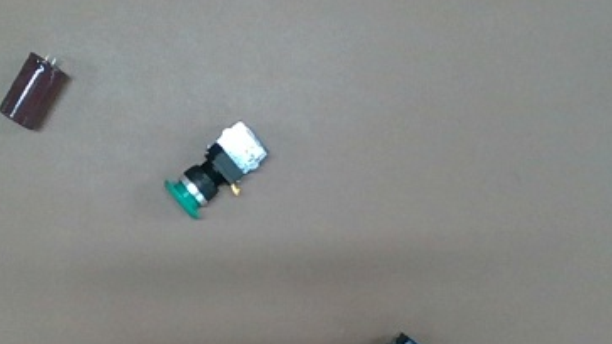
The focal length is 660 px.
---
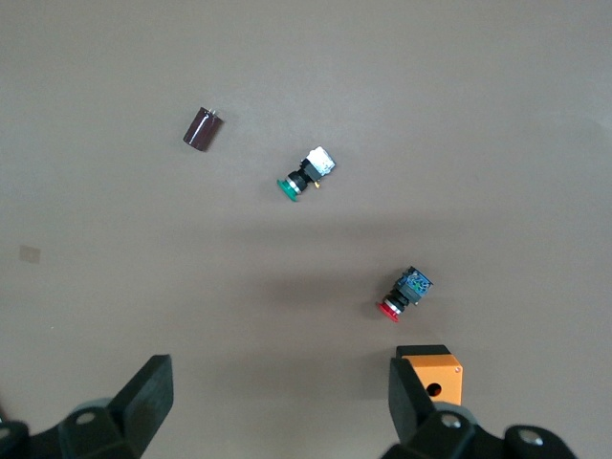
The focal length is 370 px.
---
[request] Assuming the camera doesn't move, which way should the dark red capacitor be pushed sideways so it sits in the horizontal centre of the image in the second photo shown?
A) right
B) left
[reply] A
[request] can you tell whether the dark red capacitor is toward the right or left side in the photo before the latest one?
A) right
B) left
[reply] B
